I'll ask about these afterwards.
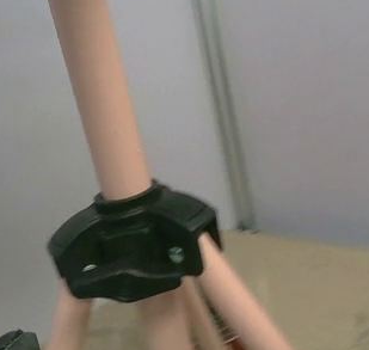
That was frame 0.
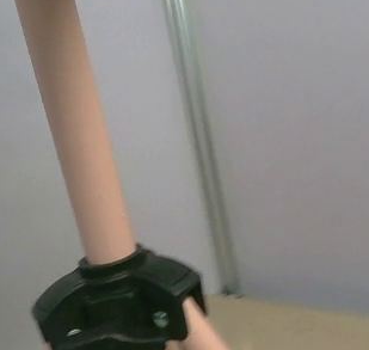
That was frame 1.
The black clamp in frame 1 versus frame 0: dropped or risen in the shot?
dropped
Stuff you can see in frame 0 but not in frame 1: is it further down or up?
down
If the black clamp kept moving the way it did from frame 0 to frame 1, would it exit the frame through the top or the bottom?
the bottom
